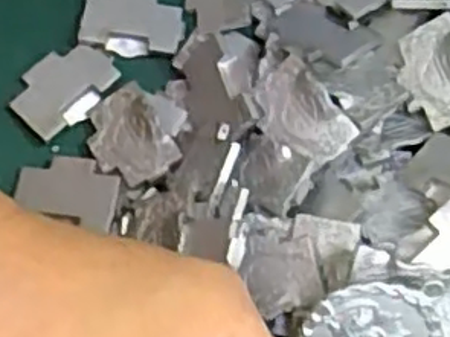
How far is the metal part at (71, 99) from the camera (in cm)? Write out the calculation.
Opposite edges: (25, 125), (102, 51)
True span ≈ 3.7 cm
Span in the image = √((102 − 25)² + (125 − 51)²) = 107 px
Focal length ≈ 880 px
Depth = focal length × true span ÷ span in the image = 880 × 3.7 ÷ 107 = 30.4 cm
